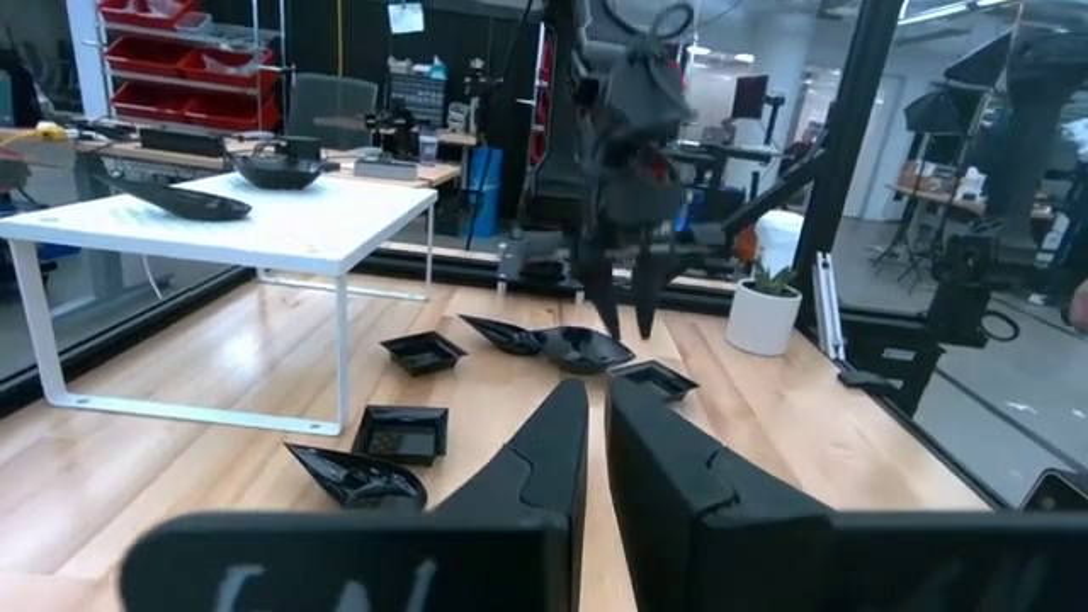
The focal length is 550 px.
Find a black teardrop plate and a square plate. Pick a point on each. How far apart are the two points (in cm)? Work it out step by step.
Black teardrop plate: at (368, 483), depth ≈ 32.8 cm
Square plate: at (402, 430), depth ≈ 39.7 cm
Offset in the image plane ≈ 1.7 cm
Depth offset = 39.7 − 32.8 = 6.9 cm
Straight-line distance = √(offset in the image plane² + depth offset²) = √(1.7² + 6.9²) = 7.1 cm
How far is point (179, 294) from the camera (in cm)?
57.0
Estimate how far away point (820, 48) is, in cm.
336.2
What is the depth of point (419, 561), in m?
0.034
